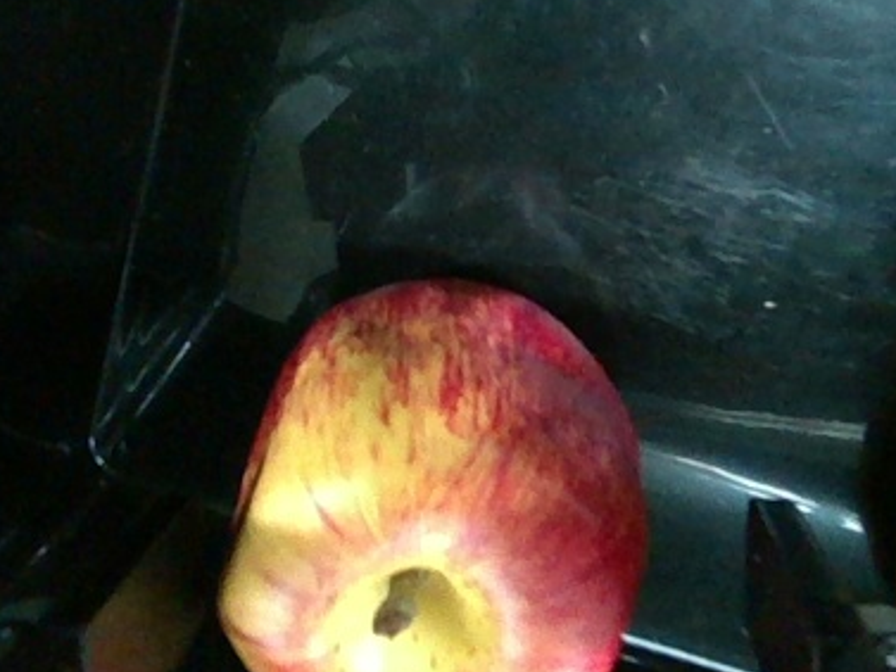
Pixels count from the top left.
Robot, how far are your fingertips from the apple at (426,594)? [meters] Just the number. 0.035
